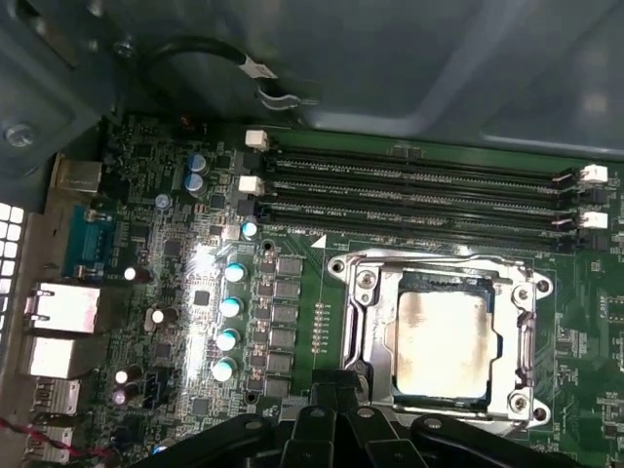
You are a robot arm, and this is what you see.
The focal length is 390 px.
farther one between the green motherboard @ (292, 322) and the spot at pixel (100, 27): The green motherboard @ (292, 322).
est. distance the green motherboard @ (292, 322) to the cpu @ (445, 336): 66 mm.
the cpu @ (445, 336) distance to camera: 165 mm.
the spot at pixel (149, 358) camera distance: 169 mm.
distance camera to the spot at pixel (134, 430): 163 mm.
